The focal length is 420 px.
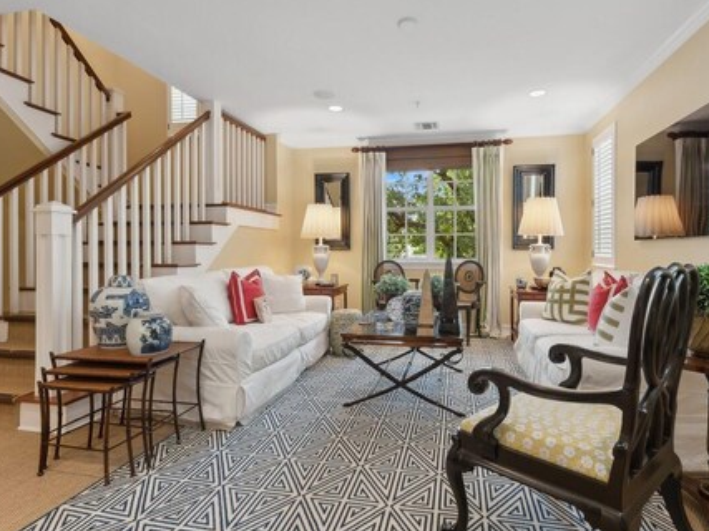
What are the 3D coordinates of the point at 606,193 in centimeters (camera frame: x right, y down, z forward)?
(264, -75, 422)

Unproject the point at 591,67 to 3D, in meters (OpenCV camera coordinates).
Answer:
(1.92, -1.60, 3.26)

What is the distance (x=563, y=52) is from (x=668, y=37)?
0.67 metres

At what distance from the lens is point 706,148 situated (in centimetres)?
240

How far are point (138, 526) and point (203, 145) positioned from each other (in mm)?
3442

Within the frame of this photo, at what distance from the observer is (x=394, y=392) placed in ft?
10.6

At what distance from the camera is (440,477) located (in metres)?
2.02

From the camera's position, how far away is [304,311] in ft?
13.5

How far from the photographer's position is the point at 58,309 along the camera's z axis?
270cm

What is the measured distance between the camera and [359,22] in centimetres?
272

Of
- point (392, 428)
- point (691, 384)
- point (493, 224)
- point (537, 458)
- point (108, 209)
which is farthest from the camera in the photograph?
point (493, 224)

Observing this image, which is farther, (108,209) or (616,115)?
(616,115)

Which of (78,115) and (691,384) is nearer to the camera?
(691,384)

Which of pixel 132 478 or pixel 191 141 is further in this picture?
pixel 191 141

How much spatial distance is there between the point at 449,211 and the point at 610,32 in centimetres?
302

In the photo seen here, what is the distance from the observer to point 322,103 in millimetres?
4253

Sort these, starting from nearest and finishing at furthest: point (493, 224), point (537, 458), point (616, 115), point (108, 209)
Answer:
point (537, 458) < point (108, 209) < point (616, 115) < point (493, 224)

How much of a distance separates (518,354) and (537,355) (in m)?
0.78

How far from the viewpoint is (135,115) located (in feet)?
18.2

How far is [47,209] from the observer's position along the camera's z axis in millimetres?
2654

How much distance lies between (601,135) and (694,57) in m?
1.76

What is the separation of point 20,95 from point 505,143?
4.93m

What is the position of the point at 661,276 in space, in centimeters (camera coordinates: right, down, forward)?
(82, 3, 107)
